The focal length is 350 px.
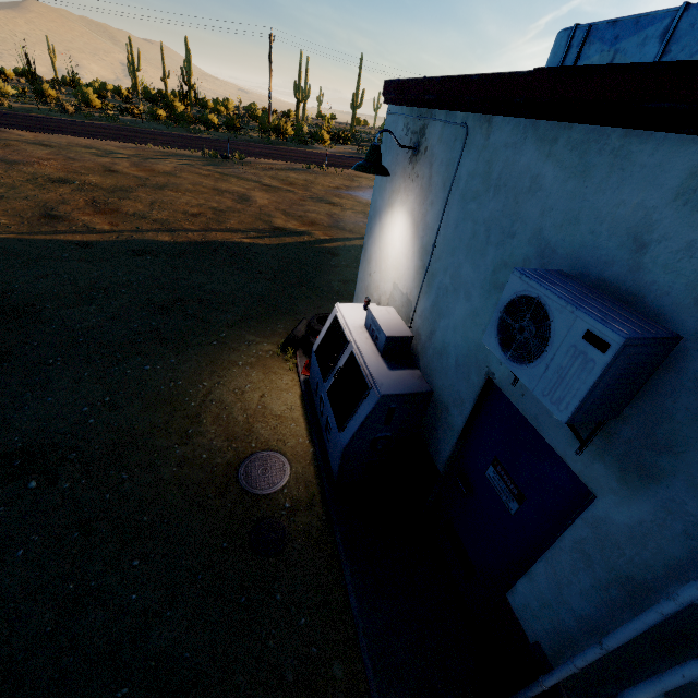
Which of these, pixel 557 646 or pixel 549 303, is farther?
pixel 557 646

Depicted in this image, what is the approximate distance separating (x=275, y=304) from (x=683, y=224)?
744 cm

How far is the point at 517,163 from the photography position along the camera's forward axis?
8.55ft

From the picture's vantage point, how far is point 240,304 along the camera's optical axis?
812 centimetres

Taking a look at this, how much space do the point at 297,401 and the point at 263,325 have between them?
8.33 ft

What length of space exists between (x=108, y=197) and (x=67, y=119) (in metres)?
22.3

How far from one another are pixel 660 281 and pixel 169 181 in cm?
1941

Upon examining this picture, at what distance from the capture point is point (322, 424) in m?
4.98

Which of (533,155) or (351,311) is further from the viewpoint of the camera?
(351,311)

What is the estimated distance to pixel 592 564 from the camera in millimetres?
2115

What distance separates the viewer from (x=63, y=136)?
2111 centimetres

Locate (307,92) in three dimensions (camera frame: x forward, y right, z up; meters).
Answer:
(68.69, -8.26, 50.55)

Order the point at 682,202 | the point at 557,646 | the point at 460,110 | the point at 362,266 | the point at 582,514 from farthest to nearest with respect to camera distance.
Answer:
the point at 362,266
the point at 460,110
the point at 557,646
the point at 582,514
the point at 682,202

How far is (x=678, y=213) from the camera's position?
1662mm

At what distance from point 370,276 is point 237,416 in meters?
2.98

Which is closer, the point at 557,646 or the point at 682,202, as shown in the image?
the point at 682,202

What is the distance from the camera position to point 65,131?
2241 centimetres

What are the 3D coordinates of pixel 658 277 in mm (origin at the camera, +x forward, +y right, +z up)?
(1750, 1550, 358)

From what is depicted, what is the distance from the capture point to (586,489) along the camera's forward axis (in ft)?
7.28

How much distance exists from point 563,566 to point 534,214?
2400 mm

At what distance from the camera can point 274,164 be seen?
23.8 meters

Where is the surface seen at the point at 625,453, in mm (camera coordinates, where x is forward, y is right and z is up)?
(1920, 1521, -573)

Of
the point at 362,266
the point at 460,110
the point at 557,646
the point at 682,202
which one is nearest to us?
the point at 682,202
